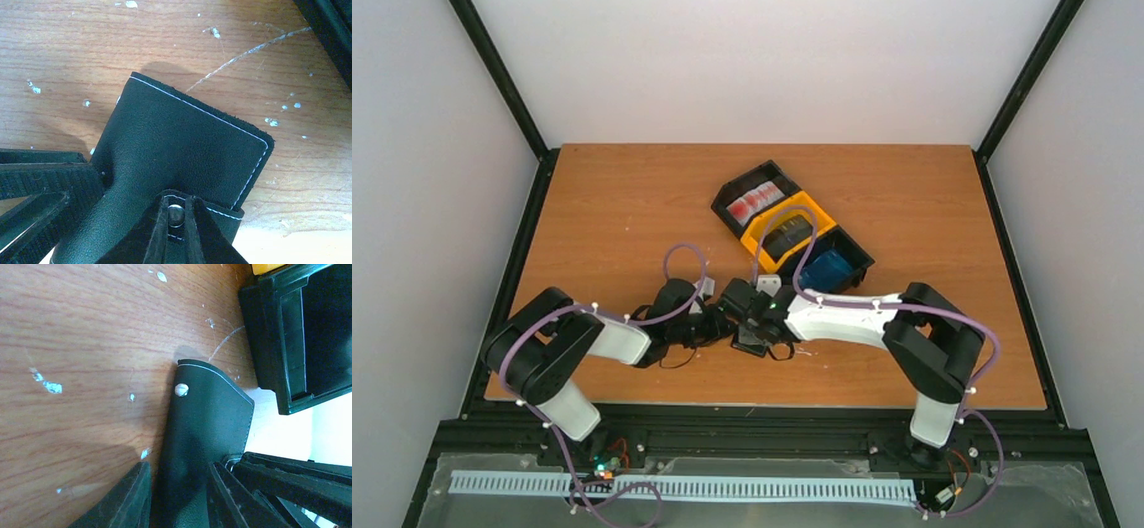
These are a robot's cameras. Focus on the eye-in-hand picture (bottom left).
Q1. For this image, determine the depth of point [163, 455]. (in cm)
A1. 10.2 centimeters

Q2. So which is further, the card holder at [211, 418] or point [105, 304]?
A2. The card holder at [211, 418]

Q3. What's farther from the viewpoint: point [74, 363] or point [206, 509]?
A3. Point [206, 509]

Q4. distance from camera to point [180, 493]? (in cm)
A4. 9.8 centimeters

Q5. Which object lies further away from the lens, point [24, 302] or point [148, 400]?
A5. Point [148, 400]

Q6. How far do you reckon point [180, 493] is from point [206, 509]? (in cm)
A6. 2.0 centimeters

